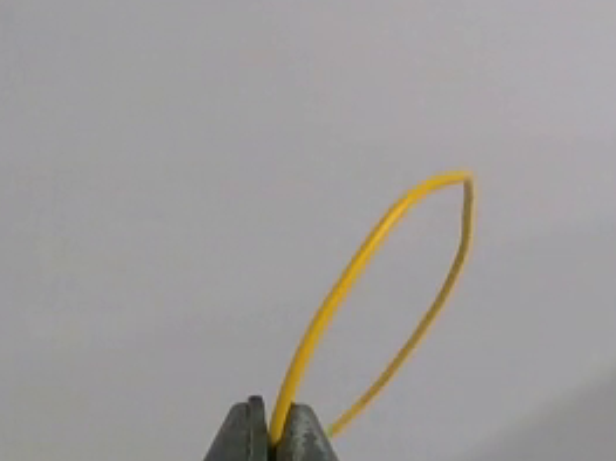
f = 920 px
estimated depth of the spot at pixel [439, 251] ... 30 in
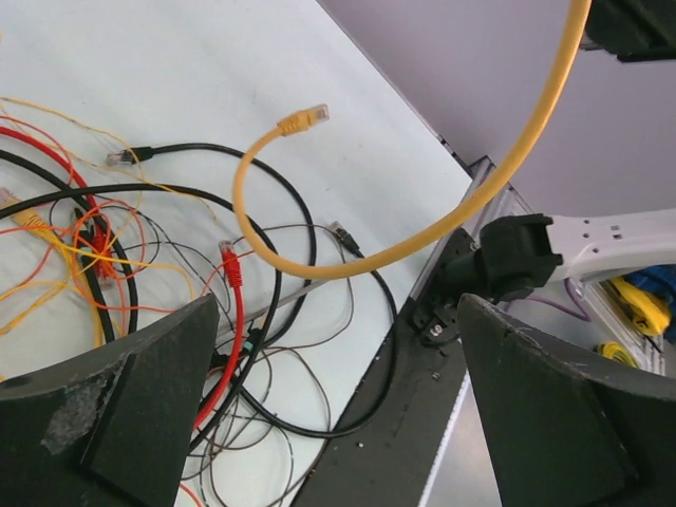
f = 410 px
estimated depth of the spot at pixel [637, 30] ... 6 in
